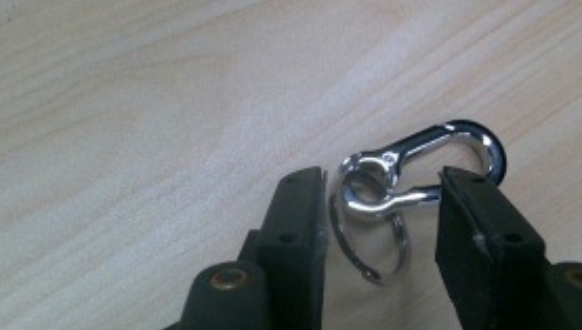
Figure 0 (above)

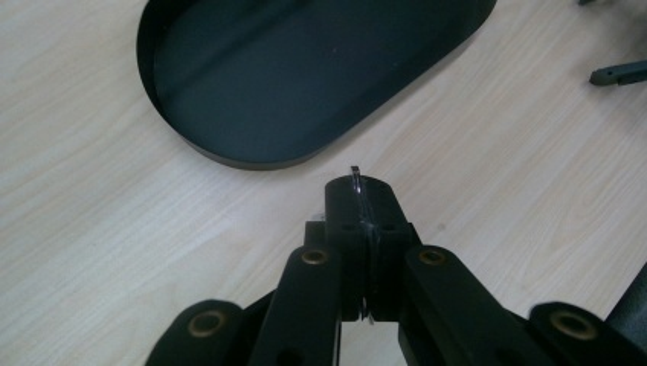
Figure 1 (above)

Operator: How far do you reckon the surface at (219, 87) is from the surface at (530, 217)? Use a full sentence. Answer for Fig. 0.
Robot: The segment joining the surface at (219, 87) and the surface at (530, 217) has a length of 9.5 centimetres.
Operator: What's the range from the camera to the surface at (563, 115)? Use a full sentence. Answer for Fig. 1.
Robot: The camera is separated from the surface at (563, 115) by 29.4 centimetres.
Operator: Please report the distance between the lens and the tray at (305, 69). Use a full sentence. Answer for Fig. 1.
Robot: The tray at (305, 69) lies at roughly 25.5 centimetres from the camera.
